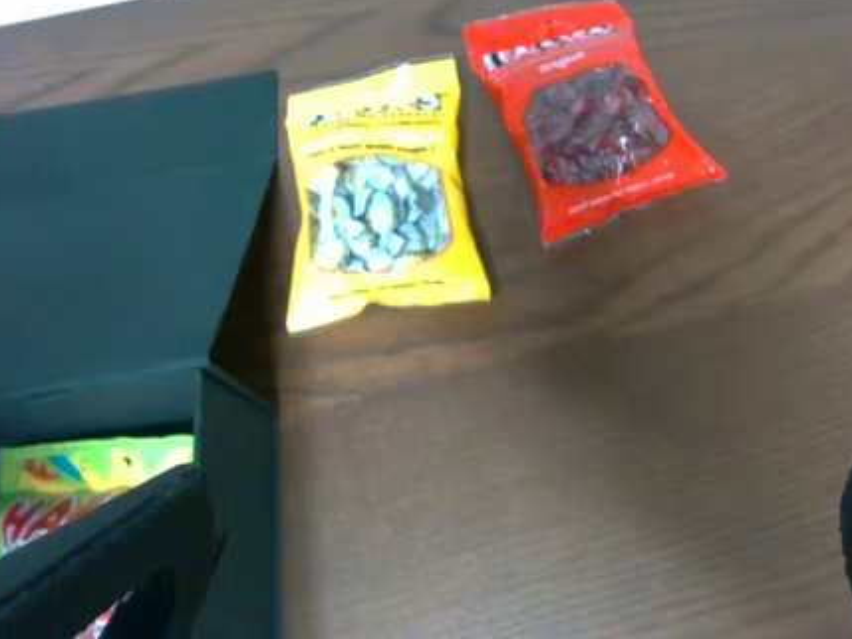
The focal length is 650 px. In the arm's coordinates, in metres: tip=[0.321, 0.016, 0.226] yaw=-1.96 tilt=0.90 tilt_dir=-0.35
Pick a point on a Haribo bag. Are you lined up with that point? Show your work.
Haribo bag: at (614, 155)
Going straight down, the gripper lands at: (548, 579)
Offset right in the picture: about 0.042 m
Offset up in the picture: about 0.221 m
Picture right, in the arm's axes = (cos(yaw), sin(yaw)) = (cos(-1.96), sin(-1.96)) = (-0.379, -0.925)
Picture up, in the arm's axes = (-sin(yaw), cos(yaw)) = (0.925, -0.379)
Move = offset right * picture right + offset up * picture up = 0.042 * (-0.379, -0.925) + 0.221 * (0.925, -0.379) = (0.189, -0.123) m
Goal = tip + move = (0.321, 0.016) + (0.189, -0.123) = (0.510, -0.107) m
Distance to move = sqrt(0.189^2 + (-0.123)^2) = 0.225 m
Lined up (within 0.02 m)? 0.225 >= 0.02, so no
